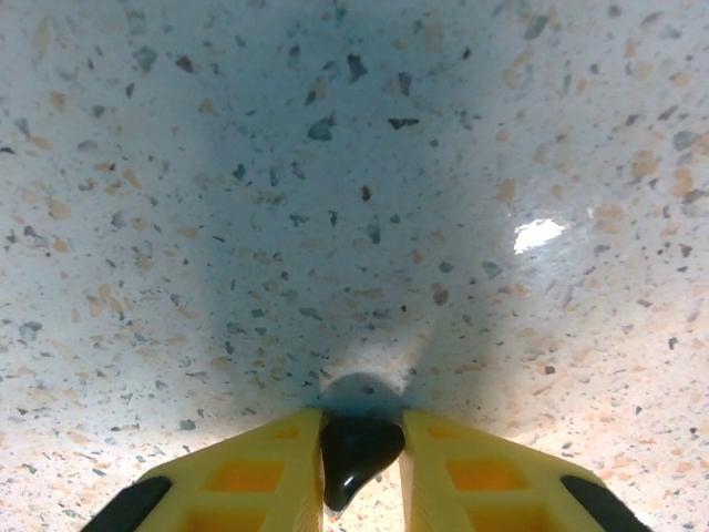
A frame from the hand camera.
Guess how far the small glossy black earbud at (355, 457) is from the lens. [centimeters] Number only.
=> 8.2
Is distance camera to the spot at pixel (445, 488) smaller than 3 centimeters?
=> no
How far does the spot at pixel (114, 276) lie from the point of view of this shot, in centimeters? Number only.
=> 7.7
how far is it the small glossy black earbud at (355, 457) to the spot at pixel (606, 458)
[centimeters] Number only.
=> 5.5
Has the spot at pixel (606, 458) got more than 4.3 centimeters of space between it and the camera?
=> yes
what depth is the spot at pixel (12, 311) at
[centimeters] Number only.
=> 8.2
